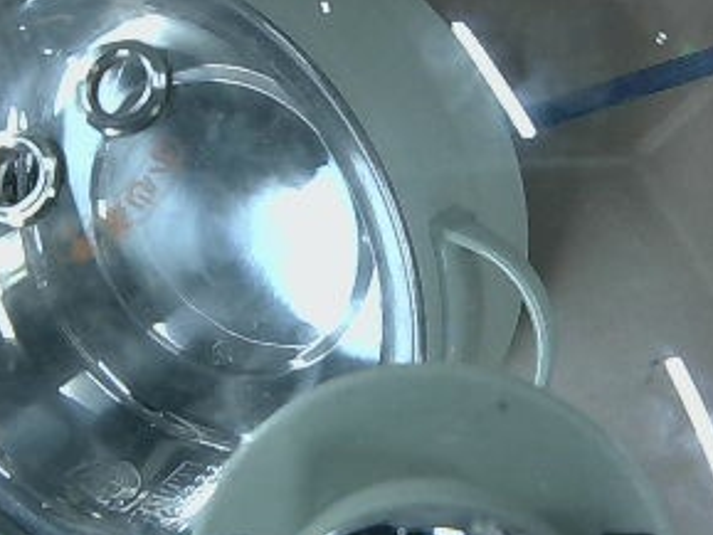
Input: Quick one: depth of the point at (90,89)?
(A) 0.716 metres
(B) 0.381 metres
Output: (B) 0.381 metres
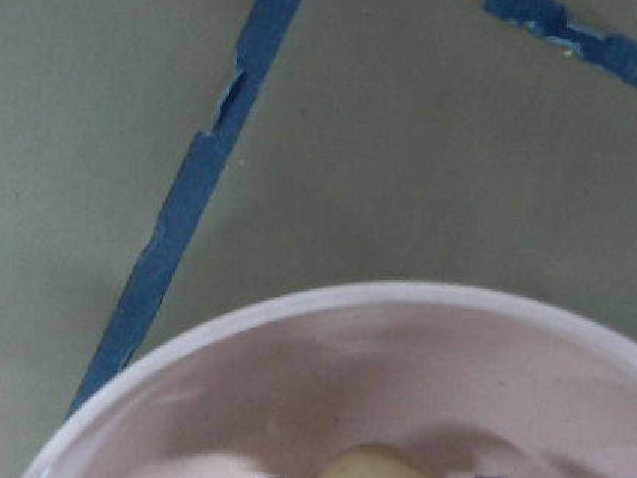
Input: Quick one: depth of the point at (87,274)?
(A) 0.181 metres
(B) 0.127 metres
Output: (A) 0.181 metres
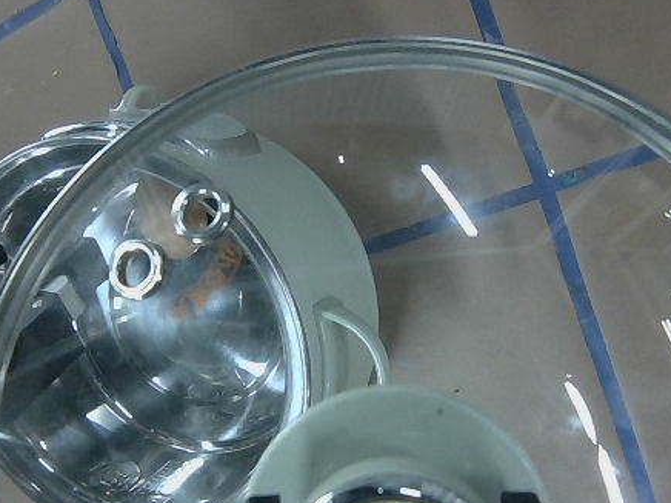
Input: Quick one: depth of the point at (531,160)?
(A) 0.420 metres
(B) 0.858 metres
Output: (A) 0.420 metres
